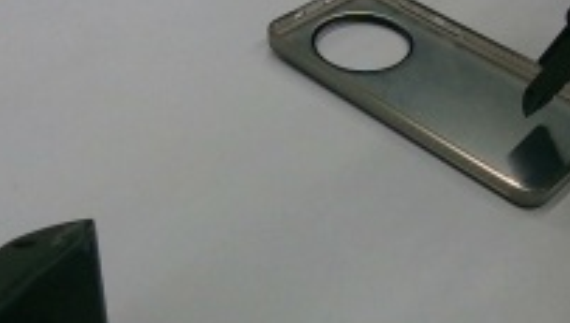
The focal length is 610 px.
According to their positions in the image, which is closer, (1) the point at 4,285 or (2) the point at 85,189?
(1) the point at 4,285

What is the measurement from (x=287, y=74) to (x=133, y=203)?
0.11 m

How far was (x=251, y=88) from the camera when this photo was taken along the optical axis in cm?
30.6

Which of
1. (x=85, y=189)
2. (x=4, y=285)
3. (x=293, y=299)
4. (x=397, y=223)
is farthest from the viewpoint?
(x=85, y=189)

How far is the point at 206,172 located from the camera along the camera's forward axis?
26.4 centimetres

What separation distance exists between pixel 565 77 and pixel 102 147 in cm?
20.4

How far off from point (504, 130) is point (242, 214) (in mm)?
126

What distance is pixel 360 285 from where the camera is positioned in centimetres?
21.7

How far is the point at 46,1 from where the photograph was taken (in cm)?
37.9

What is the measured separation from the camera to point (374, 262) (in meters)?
0.22

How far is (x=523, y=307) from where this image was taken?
20.6 centimetres

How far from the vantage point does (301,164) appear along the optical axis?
0.871 feet

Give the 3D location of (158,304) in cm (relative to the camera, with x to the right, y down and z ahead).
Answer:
(-4.4, 5.0, 21.6)

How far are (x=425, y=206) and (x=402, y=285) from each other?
0.133ft

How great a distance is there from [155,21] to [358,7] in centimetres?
11.5

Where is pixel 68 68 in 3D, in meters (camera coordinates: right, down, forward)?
(-0.110, -0.047, 0.326)

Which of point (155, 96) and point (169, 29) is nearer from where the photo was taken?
point (155, 96)

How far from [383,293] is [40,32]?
0.25 meters

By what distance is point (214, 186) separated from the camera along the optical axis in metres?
0.26

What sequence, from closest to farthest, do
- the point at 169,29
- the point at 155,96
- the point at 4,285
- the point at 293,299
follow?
the point at 4,285 → the point at 293,299 → the point at 155,96 → the point at 169,29

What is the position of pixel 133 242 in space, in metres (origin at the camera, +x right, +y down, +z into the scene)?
(-0.057, 0.031, 0.238)

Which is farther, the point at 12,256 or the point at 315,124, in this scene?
the point at 315,124

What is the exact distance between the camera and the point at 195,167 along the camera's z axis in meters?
0.27
